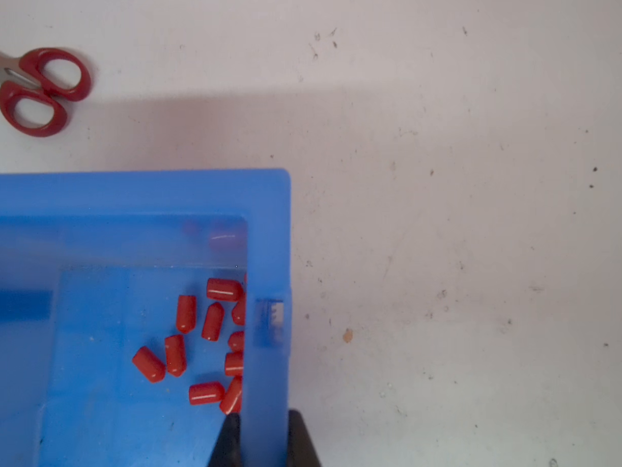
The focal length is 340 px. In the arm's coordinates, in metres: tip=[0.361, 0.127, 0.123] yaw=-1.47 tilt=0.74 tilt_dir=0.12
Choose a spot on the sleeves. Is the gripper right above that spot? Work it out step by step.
Sleeves: at (186, 313)
Where the gripper would land: (269, 429)
Gap right in the image ≈ -0.052 m
Gap up in the image ≈ 0.036 m
Image right, in the arm's axes = (cos(yaw), sin(yaw)) = (cos(-1.47), sin(-1.47)) = (0.101, -0.995)
Image up, in the arm's axes = (-sin(yaw), cos(yaw)) = (0.995, 0.101)
Move = gap right · image right + gap up · image up = -0.052 · (0.101, -0.995) + 0.036 · (0.995, 0.101) = (0.031, 0.055) m
Target = tip + move = (0.361, 0.127) + (0.031, 0.055) = (0.392, 0.182) m
Length of the move = √(0.031² + 0.055²) = 0.063 m
Lined up (within 0.02 m)? 0.063 ≥ 0.02, so no
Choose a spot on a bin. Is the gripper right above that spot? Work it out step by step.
Bin: at (7, 195)
Where the gripper would land: (269, 429)
Gap right in the image ≈ -0.081 m
Gap up in the image ≈ 0.062 m
Image right, in the arm's axes = (cos(yaw), sin(yaw)) = (cos(-1.47), sin(-1.47)) = (0.101, -0.995)
Image up, in the arm's axes = (-sin(yaw), cos(yaw)) = (0.995, 0.101)
Move = gap right · image right + gap up · image up = -0.081 · (0.101, -0.995) + 0.062 · (0.995, 0.101) = (0.054, 0.087) m
Target = tip + move = (0.361, 0.127) + (0.054, 0.087) = (0.415, 0.214) m
Length of the move = √(0.054² + 0.087²) = 0.102 m
Lined up (within 0.02 m)? 0.102 ≥ 0.02, so no
